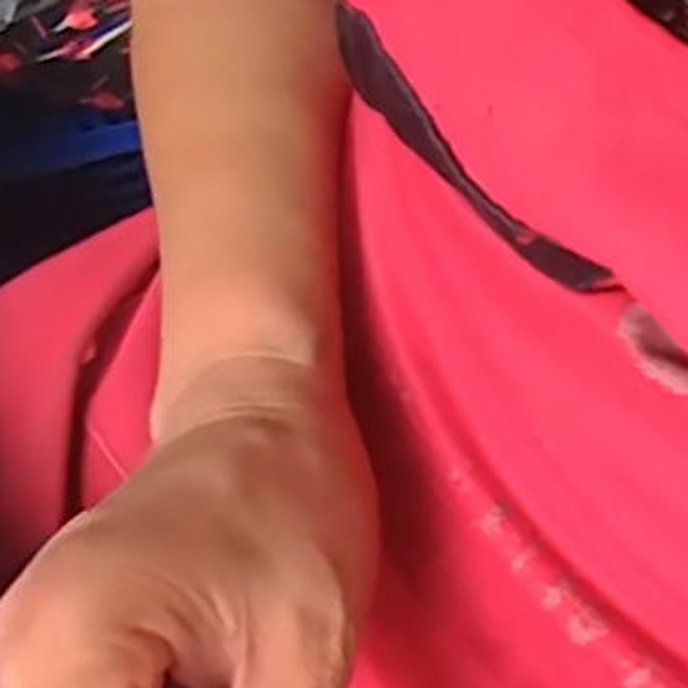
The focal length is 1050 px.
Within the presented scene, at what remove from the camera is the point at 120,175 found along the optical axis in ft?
2.565

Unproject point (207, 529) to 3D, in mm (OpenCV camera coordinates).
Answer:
(-26, 36, 212)

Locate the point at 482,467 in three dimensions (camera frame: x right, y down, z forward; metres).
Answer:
(0.034, 0.029, 0.258)

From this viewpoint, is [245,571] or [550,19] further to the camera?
[245,571]

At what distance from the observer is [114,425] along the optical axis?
0.443 m

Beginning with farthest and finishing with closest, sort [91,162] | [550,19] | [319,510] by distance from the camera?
[91,162] → [319,510] → [550,19]

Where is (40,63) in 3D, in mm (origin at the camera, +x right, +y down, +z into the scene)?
(-202, -188, 703)

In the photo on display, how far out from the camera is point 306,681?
0.212 m

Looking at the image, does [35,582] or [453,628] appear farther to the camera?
[453,628]

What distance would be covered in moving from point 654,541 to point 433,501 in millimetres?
53

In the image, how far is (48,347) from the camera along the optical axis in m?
0.449

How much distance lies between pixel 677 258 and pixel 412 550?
0.121 m

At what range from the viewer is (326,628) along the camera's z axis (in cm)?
21.7

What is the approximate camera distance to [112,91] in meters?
0.739

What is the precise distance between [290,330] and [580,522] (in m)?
0.083

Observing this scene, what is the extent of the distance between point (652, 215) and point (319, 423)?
0.103 metres

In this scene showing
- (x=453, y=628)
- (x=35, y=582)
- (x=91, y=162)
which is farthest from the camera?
(x=91, y=162)

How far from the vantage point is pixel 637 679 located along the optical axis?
24.2 cm

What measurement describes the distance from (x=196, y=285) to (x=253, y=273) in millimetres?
16

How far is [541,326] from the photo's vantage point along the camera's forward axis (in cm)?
24.2

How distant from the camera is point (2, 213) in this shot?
2.433 feet

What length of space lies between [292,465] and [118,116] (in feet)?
1.908
